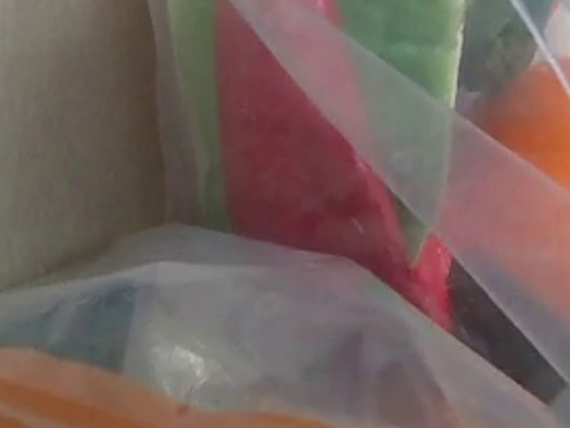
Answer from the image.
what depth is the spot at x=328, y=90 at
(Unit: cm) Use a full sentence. The spot at x=328, y=90 lies at roughly 12.7 cm from the camera.
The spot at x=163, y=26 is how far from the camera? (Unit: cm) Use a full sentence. The spot at x=163, y=26 appears at a camera distance of 13.8 cm.
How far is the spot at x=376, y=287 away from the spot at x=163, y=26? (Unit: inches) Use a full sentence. The distance separating the spot at x=376, y=287 and the spot at x=163, y=26 is roughly 2.2 in.
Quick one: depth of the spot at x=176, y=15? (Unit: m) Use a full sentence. The spot at x=176, y=15 is at a depth of 0.134 m.
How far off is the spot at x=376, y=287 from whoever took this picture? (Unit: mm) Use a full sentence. The z-distance from the camera to the spot at x=376, y=287 is 131 mm.
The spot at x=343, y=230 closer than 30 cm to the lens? Yes
